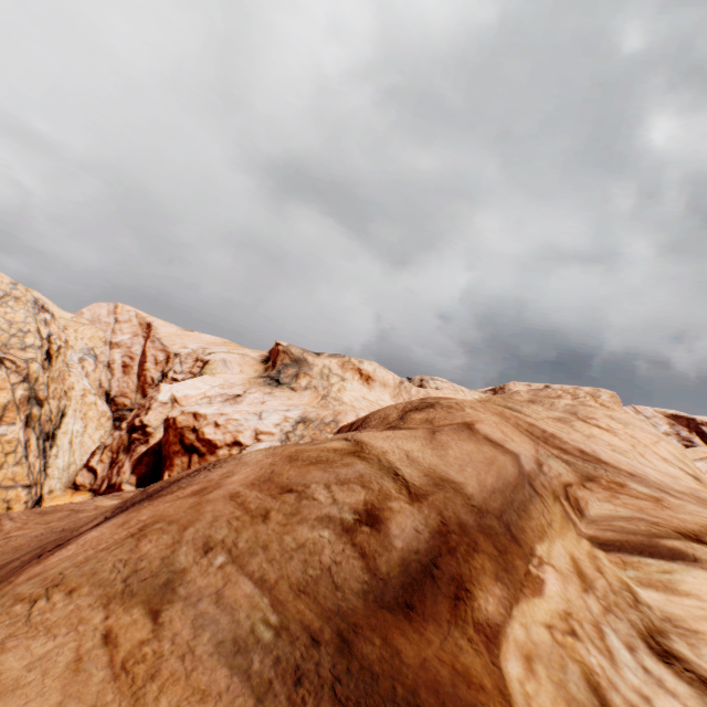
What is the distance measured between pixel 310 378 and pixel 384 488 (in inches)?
1261

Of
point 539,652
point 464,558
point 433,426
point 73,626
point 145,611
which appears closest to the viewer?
point 73,626

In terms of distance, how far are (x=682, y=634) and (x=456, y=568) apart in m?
2.06

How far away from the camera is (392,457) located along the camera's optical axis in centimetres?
417

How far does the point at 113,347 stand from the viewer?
133ft

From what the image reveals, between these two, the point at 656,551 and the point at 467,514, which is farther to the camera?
the point at 656,551

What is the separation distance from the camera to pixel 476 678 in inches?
85.0

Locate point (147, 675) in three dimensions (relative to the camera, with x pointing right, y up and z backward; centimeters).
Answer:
(-100, -157, -172)

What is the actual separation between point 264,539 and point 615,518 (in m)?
4.41

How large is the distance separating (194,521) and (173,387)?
1231 inches

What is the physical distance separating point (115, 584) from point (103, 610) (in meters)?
0.19

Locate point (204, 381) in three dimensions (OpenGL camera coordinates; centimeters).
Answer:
(-1426, -270, -3394)

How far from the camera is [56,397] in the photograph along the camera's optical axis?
29297 millimetres

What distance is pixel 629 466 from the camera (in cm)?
638

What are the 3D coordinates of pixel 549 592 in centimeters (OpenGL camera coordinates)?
(166, -202, -299)

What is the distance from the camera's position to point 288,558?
287 cm

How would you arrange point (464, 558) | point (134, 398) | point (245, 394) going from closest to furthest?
point (464, 558)
point (245, 394)
point (134, 398)

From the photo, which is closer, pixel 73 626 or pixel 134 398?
pixel 73 626

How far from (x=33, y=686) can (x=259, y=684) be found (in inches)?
38.3

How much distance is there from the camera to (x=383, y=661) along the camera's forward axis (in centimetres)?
215

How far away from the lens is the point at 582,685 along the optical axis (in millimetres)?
2383

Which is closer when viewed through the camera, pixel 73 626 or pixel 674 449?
pixel 73 626

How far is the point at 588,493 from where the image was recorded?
5.01m
